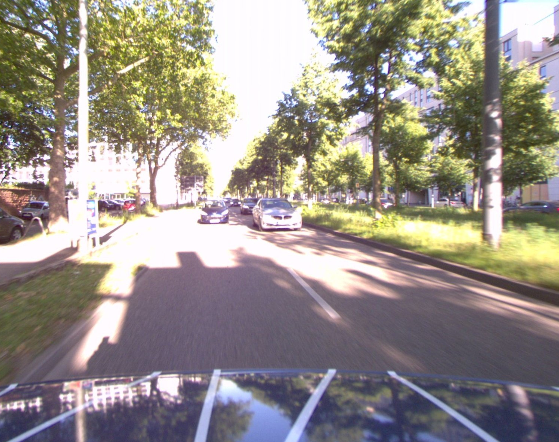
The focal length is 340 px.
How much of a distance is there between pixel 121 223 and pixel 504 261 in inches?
647

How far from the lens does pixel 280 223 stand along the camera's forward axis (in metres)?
15.9

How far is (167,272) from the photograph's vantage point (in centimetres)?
735

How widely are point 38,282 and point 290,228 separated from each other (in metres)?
11.9

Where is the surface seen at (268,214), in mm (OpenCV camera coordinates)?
(-684, -333, 15888)

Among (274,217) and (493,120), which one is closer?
(493,120)

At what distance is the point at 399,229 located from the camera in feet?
44.5

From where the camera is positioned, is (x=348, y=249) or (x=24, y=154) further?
(x=24, y=154)

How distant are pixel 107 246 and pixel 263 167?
26307mm

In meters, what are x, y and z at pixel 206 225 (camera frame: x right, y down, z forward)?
(-4.46, 0.28, 19.56)

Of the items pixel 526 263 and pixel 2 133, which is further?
pixel 2 133

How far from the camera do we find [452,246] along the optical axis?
10223 mm

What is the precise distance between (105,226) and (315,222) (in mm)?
10654

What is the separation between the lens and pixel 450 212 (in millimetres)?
25740

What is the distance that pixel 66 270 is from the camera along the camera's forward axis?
599 centimetres

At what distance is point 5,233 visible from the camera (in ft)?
35.2

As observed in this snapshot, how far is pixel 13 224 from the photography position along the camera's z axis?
1118 cm

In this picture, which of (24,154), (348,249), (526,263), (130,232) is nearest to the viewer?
(526,263)

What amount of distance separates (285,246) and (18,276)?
765cm

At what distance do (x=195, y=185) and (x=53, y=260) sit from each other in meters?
38.6

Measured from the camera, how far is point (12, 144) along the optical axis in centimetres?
2457

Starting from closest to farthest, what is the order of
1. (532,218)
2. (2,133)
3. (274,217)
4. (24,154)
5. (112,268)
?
(112,268)
(274,217)
(532,218)
(2,133)
(24,154)

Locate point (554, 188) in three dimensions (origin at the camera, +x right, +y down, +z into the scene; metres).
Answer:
(33.45, -4.32, 49.67)
